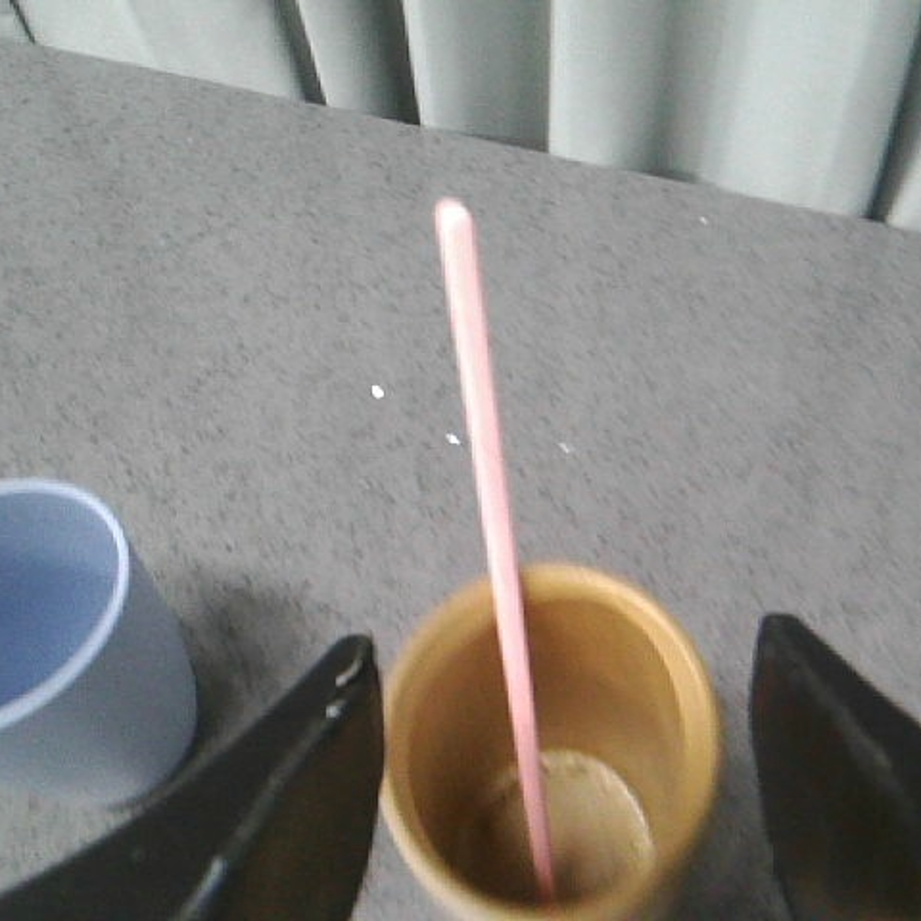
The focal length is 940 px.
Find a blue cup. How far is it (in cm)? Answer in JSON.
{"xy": [73, 682], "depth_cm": 25.3}
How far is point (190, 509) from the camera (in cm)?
40.9
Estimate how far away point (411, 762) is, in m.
0.231
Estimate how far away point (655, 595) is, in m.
0.383
